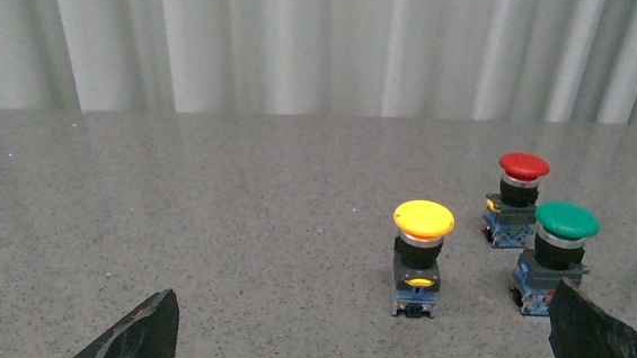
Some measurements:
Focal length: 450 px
**Question:** Does the yellow cap at [422, 218] lie closer than 380 millimetres to the tips of the claw? Write 1 for yes and 0 for no.
**Answer:** 1

